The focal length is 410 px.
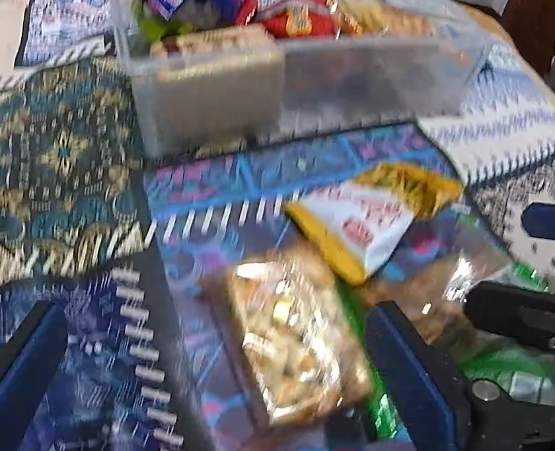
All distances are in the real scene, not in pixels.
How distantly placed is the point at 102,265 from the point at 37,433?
0.094 m

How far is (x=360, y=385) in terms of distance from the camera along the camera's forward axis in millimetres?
148

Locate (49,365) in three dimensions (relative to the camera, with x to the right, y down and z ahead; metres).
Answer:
(-0.057, 0.038, 0.088)

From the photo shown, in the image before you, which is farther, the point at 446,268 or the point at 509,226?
the point at 509,226

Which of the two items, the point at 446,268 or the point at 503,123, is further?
the point at 503,123

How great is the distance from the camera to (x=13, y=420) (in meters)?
0.066

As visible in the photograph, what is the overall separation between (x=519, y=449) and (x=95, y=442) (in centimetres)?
16.8

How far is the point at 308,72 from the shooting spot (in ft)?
0.732

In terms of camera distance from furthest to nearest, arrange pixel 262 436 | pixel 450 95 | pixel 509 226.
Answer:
pixel 450 95
pixel 509 226
pixel 262 436

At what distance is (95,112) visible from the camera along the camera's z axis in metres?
0.249

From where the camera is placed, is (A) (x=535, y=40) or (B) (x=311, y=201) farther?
(A) (x=535, y=40)

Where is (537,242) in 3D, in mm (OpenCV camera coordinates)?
(184, 15, 243)

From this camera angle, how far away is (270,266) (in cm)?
17.2

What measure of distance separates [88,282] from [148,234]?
0.132ft

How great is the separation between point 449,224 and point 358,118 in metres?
0.100

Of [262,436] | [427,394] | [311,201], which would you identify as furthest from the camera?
[311,201]

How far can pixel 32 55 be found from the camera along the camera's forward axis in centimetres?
29.2

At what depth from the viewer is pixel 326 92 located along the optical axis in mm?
243

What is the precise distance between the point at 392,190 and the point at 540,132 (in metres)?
0.217

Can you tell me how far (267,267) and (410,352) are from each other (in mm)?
89

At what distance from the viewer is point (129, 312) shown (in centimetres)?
18.2

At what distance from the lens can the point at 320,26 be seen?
0.775ft

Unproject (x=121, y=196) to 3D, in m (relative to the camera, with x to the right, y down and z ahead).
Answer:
(-0.087, -0.016, 0.216)
